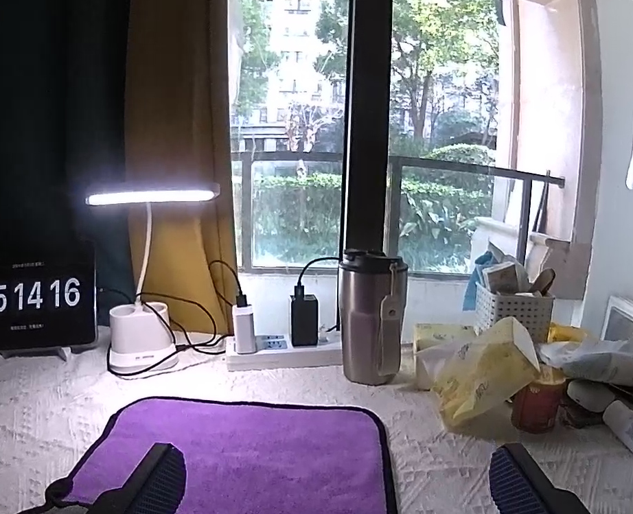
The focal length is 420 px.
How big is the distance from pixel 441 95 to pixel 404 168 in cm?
58.5

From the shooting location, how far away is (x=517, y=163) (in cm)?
262.1

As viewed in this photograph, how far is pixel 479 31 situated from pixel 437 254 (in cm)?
143.4

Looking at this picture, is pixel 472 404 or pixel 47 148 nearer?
pixel 472 404

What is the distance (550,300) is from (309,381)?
35.5 centimetres

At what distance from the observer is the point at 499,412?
441 mm

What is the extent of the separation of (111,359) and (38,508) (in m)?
0.321

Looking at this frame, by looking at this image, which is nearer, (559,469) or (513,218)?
(559,469)

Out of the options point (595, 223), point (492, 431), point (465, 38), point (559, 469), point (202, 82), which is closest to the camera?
point (559, 469)

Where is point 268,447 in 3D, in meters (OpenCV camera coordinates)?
(-0.049, 0.182, 0.378)

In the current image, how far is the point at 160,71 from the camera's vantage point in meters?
0.535

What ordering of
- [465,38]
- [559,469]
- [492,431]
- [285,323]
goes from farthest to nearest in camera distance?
[465,38] → [285,323] → [492,431] → [559,469]

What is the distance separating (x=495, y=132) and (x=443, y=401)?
2495 mm

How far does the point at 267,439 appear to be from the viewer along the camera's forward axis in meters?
0.392

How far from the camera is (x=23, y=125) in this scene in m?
0.576

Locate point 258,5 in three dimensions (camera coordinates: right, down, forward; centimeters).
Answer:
(-19.2, -82.8, 119.6)

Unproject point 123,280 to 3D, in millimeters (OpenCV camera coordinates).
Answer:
(-321, 30, 656)

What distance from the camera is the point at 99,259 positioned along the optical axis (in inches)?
25.42

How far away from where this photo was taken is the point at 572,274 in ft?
6.768

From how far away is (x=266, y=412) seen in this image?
1.466ft

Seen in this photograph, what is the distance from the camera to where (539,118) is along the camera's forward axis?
2329 mm

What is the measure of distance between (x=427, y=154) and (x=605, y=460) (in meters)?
2.179

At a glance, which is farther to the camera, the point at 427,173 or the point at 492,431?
the point at 427,173
